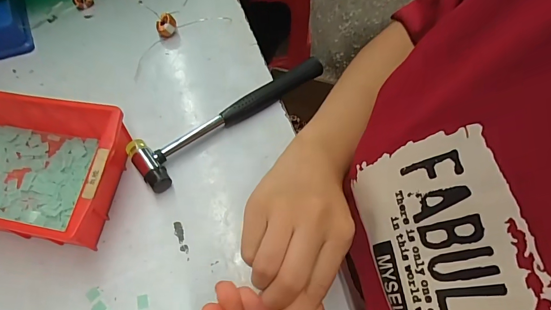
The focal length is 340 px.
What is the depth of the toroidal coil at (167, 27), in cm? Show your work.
Endpoints: (165, 12), (165, 39)
Real size: about 3.3 cm
Apparent size = 39 - 12 = 27 px
Depth = focal length * real size / apparent size = 340 * 3.3 / 27 = 41.6 cm
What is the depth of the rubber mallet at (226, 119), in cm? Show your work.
Endpoints: (132, 163), (323, 69)
Real size: about 23.6 cm
Apparent size = sqrt((323 - 132)^2 + (163 - 69)^2) = 213 px
Depth = focal length * real size / apparent size = 340 * 23.6 / 213 = 37.7 cm
